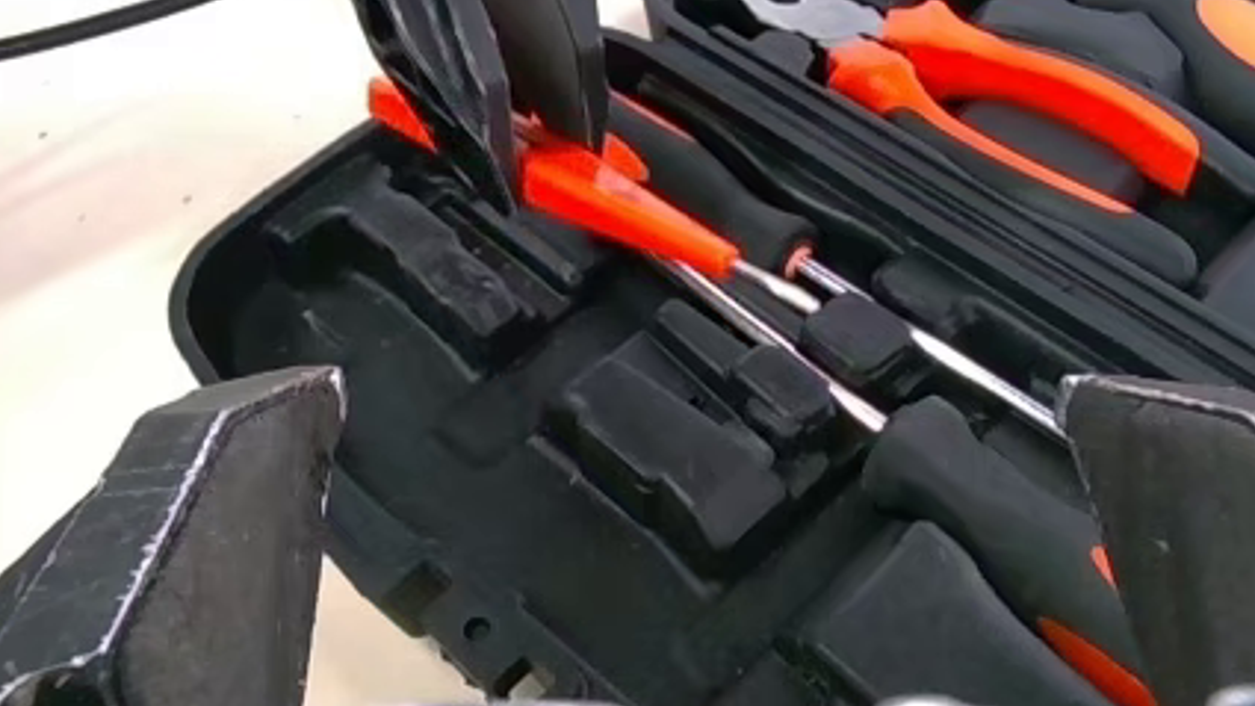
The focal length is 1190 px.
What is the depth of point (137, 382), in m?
0.281
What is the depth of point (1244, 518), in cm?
7.6
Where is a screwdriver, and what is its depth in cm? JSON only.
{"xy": [931, 474], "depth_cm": 22.4}
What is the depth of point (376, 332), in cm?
27.0
